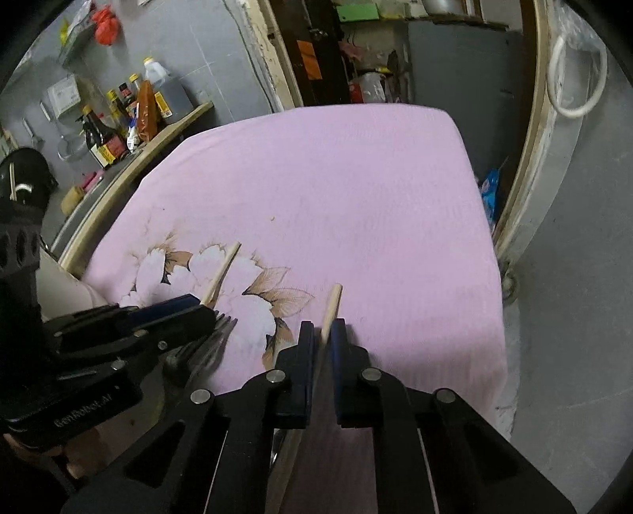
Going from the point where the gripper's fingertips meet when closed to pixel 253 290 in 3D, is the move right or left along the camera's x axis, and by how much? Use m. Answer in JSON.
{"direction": "left", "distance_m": 0.042}

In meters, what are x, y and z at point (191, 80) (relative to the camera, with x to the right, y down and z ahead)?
(-0.379, -0.560, 0.491)

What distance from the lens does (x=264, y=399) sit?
6.6cm

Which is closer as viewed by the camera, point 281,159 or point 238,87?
point 281,159

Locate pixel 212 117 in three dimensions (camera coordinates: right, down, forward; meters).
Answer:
(-0.337, -0.475, 0.613)

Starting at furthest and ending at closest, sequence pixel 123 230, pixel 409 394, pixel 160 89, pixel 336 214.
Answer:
pixel 160 89 → pixel 123 230 → pixel 336 214 → pixel 409 394

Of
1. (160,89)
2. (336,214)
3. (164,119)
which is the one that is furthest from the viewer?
(164,119)

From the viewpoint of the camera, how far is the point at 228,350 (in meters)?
0.13

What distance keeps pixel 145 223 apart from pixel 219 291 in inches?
6.77

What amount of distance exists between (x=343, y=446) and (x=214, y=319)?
0.10 m

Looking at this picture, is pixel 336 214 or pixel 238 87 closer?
pixel 336 214

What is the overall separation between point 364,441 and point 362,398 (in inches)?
1.63

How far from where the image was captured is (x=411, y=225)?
0.498ft

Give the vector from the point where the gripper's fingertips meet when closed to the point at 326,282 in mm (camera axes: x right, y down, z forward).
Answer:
(4, -27, 14)

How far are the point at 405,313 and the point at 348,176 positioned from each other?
123 millimetres

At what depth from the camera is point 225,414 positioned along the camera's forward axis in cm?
6.2

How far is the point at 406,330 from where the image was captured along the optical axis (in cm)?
11.6

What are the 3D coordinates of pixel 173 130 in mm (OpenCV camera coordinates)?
(-380, -358, 479)

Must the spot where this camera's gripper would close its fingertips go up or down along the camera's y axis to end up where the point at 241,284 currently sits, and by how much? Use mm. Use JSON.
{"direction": "up", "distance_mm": 25}

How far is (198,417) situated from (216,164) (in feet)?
0.90

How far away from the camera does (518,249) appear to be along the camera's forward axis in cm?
71.5

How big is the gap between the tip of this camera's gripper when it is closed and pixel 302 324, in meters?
0.02

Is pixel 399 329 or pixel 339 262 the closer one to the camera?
pixel 399 329

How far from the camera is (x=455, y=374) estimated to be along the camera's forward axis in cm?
9.7

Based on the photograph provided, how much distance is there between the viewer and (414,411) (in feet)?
0.21

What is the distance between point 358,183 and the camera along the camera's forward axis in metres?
0.18

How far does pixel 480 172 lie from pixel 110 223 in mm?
1340
